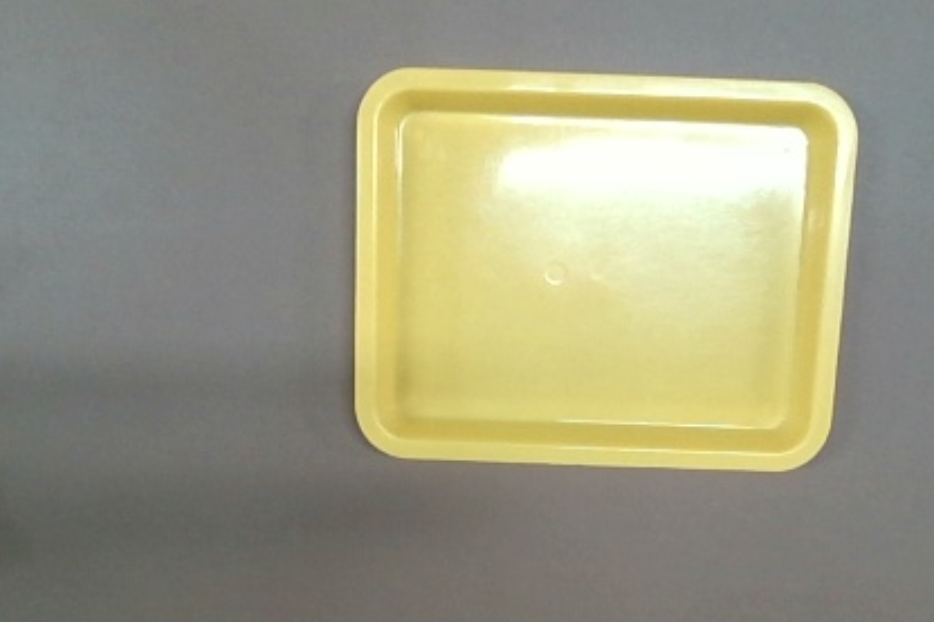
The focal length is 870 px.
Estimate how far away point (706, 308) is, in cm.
62.1
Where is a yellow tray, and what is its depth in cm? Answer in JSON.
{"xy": [605, 257], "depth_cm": 61.6}
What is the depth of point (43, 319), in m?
0.629
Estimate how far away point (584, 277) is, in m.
0.619
